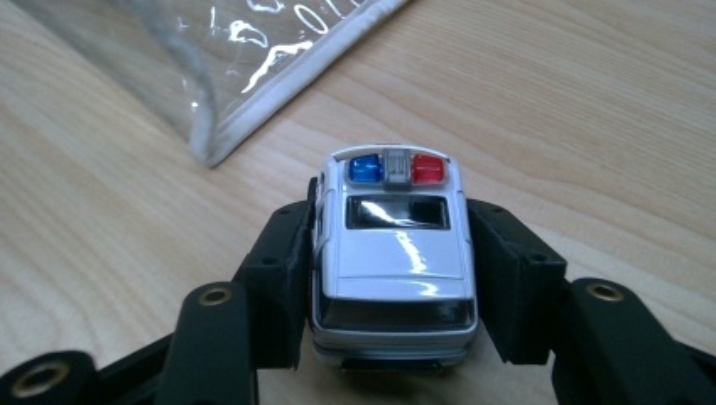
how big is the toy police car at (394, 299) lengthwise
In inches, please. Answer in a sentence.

At its longest, the toy police car at (394, 299) measures roughly 1.9 in.

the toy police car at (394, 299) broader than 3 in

No.

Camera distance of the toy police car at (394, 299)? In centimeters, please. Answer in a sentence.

Looking through the camera, the toy police car at (394, 299) is about 7.0 cm away.

